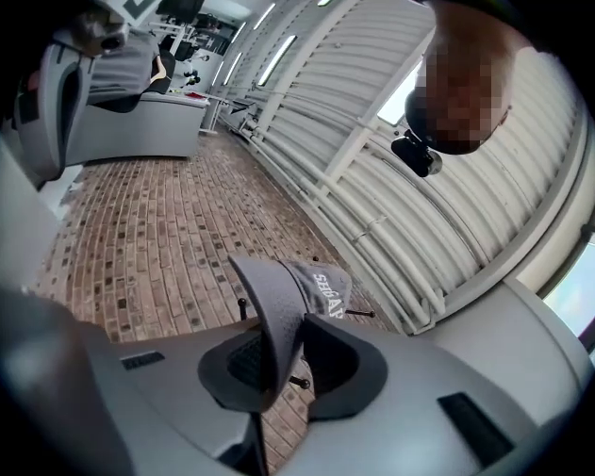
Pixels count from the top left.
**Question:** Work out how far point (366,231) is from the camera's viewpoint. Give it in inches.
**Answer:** 50.9 in

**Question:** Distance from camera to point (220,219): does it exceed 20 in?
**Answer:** Yes

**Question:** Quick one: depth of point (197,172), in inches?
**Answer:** 45.8 in

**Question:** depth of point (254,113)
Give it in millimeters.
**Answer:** 2502 mm

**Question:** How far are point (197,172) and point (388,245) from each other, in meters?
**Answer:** 1.890 m

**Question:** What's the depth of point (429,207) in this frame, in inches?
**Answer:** 44.2 in

